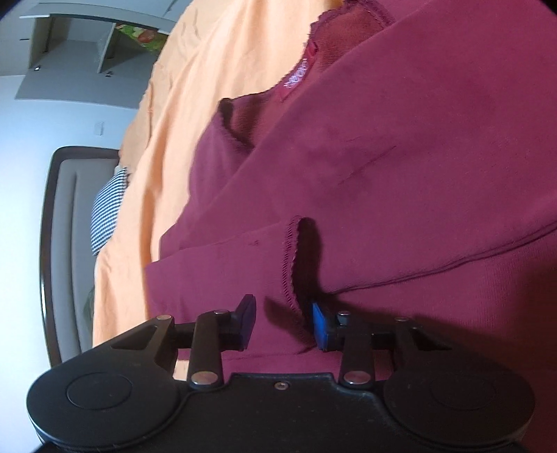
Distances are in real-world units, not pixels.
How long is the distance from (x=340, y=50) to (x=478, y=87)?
8.7 cm

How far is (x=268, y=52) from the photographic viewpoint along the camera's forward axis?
180mm

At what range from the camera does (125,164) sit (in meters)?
1.31

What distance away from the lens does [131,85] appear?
79.19 inches

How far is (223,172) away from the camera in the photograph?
20.4 centimetres

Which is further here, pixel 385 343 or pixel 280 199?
pixel 280 199

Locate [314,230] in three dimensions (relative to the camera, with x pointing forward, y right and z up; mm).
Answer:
(141, 17, 6)

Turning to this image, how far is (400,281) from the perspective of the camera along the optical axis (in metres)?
0.11

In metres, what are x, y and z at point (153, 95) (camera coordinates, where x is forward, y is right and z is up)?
(0.959, -0.598, 0.670)

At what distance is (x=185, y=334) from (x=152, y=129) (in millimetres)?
1073

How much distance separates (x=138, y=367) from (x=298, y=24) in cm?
22.9

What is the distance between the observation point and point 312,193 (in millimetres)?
143

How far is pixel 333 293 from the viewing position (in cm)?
13.0

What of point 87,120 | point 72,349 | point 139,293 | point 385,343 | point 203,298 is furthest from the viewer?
point 87,120

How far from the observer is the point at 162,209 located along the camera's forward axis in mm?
347

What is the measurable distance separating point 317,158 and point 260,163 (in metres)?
0.04

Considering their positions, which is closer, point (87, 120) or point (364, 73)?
point (364, 73)

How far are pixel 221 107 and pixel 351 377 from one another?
0.21 metres

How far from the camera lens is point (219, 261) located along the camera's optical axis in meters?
0.17

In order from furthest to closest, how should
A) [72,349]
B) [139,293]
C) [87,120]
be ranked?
[87,120], [72,349], [139,293]

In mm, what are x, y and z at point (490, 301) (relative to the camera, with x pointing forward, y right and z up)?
(78, 82, -24)

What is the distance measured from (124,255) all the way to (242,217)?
0.53 meters
